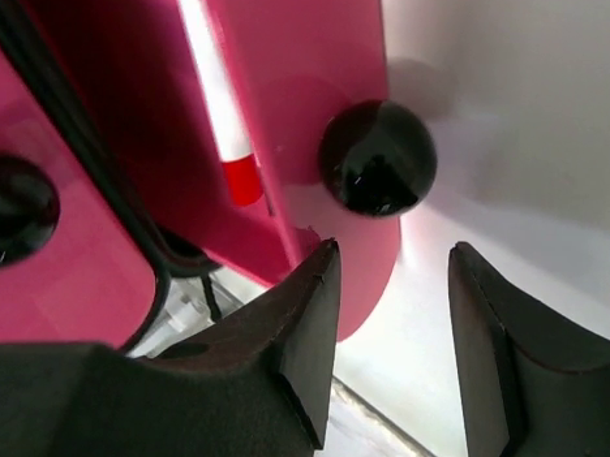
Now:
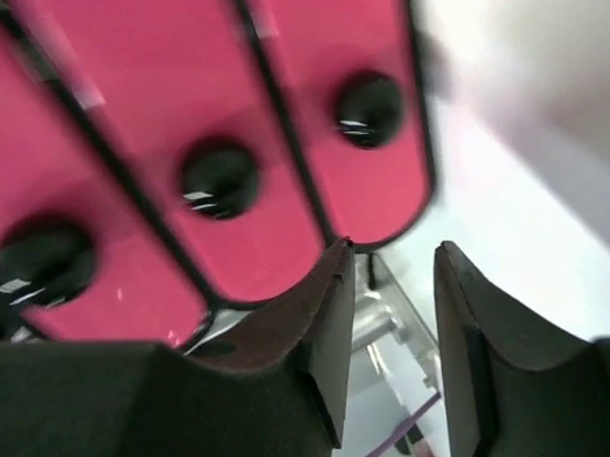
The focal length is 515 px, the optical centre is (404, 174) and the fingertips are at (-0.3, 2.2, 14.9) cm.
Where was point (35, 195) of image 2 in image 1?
out of view
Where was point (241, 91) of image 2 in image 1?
[5, 89]
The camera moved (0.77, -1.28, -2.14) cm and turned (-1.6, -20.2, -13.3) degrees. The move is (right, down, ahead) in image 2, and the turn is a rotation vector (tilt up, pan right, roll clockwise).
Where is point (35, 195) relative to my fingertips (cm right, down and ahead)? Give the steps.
Same point in image 1: out of view, so can't triangulate
Depth by eye: about 16.0 cm
Right of the camera = (x - centre x) * depth / focal length = (35 - 404) * 16.0 / 515 = -11.5 cm
Down from the camera = (y - centre y) * depth / focal length = (195 - 174) * 16.0 / 515 = 0.7 cm
From the fingertips = (right, down, depth) - fingertips = (-11.5, 0.7, 16.0) - (-0.3, 2.2, 14.9) = (-11.2, -1.5, 1.1) cm
Between the fingers? no
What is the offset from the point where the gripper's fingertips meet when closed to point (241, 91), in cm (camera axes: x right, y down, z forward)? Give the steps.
Same point in image 1: (5, 89)
Lens distortion: small
Without the rotation = (5, 89) rotated by (1.6, 20.2, 13.3) degrees = (263, 33)
Parallax in y = 33 - 91 = -58 px
Pixels from centre = 33 - 174 = -141 px
Depth = (focal length * move down - pixels from centre * move ahead) / parallax = (515 * (-1.28) - (-141) * (-2.14)) / (-58) = (-659.2 - 301.74) / (-58) = -960.94 / (-58) = 16.6 cm
Right of the camera = (x - centre x) * depth / focal length = (241 - 404) * 16.6 / 515 = -5.3 cm
Down from the camera = (y - centre y) * depth / focal length = (91 - 174) * 16.6 / 515 = -2.7 cm
From the fingertips = (right, down, depth) - fingertips = (-5.3, -2.7, 16.6) - (-0.3, 2.2, 14.9) = (-5.0, -4.9, 1.7) cm
Between the fingers? no
